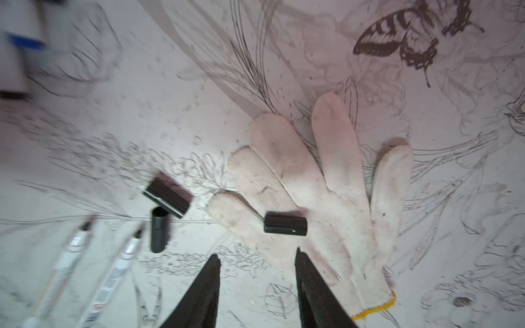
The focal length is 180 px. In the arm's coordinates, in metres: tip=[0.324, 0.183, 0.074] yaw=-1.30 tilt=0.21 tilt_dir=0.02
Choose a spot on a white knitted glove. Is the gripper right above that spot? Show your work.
White knitted glove: at (349, 242)
Where the gripper would land: (251, 206)
Gap right in the picture ≈ 0.087 m
Gap up in the picture ≈ -0.038 m
Picture right, in the arm's axes = (cos(yaw), sin(yaw)) = (cos(-1.30), sin(-1.30)) = (0.267, -0.964)
Picture up, in the arm's axes = (-sin(yaw), cos(yaw)) = (0.964, 0.267)
Move = gap right · picture right + gap up · picture up = 0.087 · (0.267, -0.964) + (-0.038) · (0.964, 0.267) = (-0.013, -0.094) m
Target = tip + move = (0.324, 0.183) + (-0.013, -0.094) = (0.311, 0.089) m
Distance to move = √((-0.013)² + (-0.094)²) = 0.095 m
Lined up (within 0.02 m)? 0.095 ≥ 0.02, so no
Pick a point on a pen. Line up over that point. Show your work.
Pen: at (130, 248)
Where the gripper would land: (251, 206)
Gap right in the picture ≈ -0.099 m
Gap up in the picture ≈ -0.030 m
Picture right, in the arm's axes = (cos(yaw), sin(yaw)) = (cos(-1.30), sin(-1.30)) = (0.267, -0.964)
Picture up, in the arm's axes = (-sin(yaw), cos(yaw)) = (0.964, 0.267)
Move = gap right · picture right + gap up · picture up = -0.099 · (0.267, -0.964) + (-0.030) · (0.964, 0.267) = (-0.055, 0.087) m
Target = tip + move = (0.324, 0.183) + (-0.055, 0.087) = (0.269, 0.270) m
Distance to move = √((-0.055)² + 0.087²) = 0.103 m
Lined up to begin with (within 0.02 m)? 0.103 ≥ 0.02, so no
